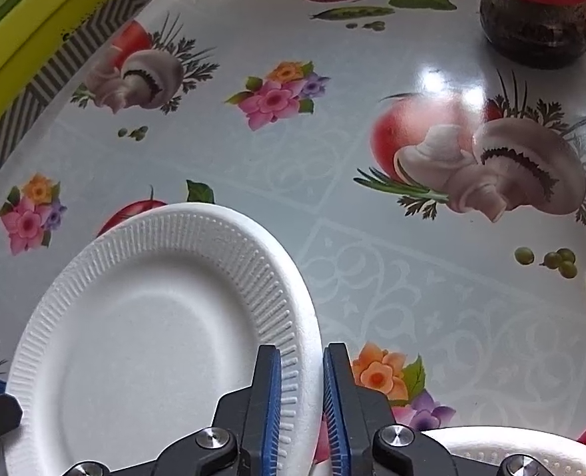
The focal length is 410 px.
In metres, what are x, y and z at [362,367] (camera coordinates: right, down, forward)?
(0.025, 0.047, 0.141)

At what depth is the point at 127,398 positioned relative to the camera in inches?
6.16

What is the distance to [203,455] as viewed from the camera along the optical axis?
7.2cm

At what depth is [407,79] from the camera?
200mm

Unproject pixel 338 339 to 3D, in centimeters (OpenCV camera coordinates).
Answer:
(1.7, 3.8, 14.9)

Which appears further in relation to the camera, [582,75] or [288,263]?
[582,75]

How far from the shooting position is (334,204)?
0.18 meters

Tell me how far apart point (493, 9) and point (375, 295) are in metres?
0.16

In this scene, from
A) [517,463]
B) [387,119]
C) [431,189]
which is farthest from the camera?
[387,119]

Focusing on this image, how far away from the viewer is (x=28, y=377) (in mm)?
172

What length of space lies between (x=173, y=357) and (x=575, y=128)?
0.21 m

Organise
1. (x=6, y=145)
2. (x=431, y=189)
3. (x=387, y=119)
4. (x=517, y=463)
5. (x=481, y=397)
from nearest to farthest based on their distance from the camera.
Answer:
(x=517, y=463), (x=481, y=397), (x=431, y=189), (x=387, y=119), (x=6, y=145)

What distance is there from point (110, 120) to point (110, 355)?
0.17m

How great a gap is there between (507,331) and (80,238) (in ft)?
0.75

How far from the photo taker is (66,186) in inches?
9.80

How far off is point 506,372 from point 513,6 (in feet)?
0.56

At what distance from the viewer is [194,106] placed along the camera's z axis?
246 mm

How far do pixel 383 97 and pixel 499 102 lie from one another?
0.06 meters

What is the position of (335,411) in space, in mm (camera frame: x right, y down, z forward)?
(10, 40, 89)

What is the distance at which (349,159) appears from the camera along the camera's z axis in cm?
18.6

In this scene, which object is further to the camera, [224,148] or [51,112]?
[51,112]

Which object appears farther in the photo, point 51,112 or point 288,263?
point 51,112

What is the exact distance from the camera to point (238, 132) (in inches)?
8.65
